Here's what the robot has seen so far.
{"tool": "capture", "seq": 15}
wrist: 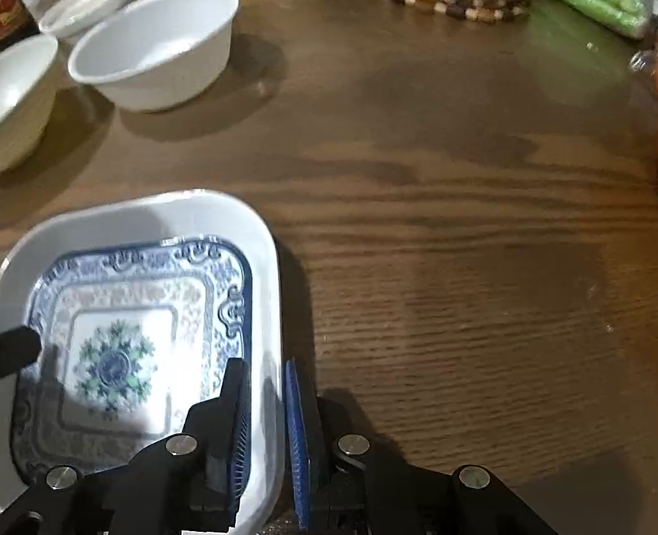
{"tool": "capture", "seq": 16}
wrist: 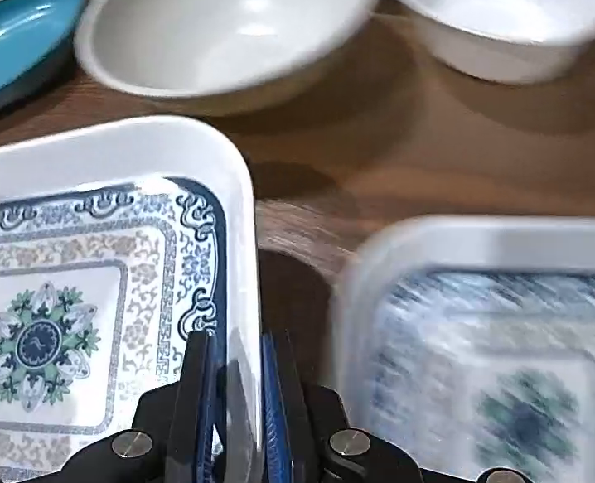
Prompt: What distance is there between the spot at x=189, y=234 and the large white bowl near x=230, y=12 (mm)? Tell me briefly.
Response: ~154 mm

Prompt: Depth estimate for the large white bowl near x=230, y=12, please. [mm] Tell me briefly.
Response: The camera is 251 mm from the large white bowl near x=230, y=12.

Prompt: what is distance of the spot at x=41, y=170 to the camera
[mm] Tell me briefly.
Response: That's 163 mm.

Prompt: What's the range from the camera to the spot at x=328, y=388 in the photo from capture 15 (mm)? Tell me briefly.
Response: About 135 mm.

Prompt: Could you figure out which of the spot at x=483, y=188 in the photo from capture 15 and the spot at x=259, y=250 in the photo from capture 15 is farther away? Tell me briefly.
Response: The spot at x=483, y=188 in the photo from capture 15 lies farther out.

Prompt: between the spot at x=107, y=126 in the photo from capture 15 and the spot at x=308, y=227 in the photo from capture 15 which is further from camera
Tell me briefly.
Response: The farther one is the spot at x=107, y=126 in the photo from capture 15.

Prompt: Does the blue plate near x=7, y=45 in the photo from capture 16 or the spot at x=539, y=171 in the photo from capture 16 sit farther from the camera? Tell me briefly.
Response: The blue plate near x=7, y=45 in the photo from capture 16 is the farther one.

